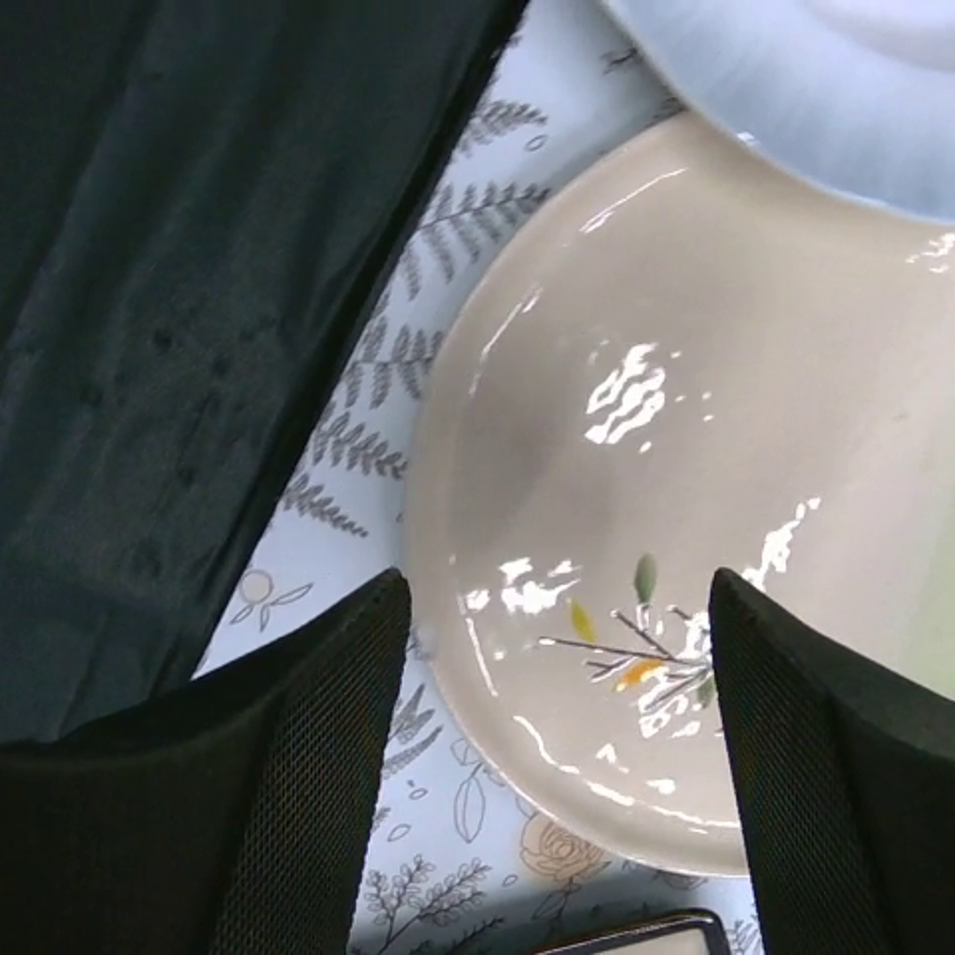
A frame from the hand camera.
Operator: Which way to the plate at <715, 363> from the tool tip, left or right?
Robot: Right.
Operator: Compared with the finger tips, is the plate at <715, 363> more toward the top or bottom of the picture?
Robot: Top.
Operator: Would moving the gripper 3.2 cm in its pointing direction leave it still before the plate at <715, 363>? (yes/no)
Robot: Yes.
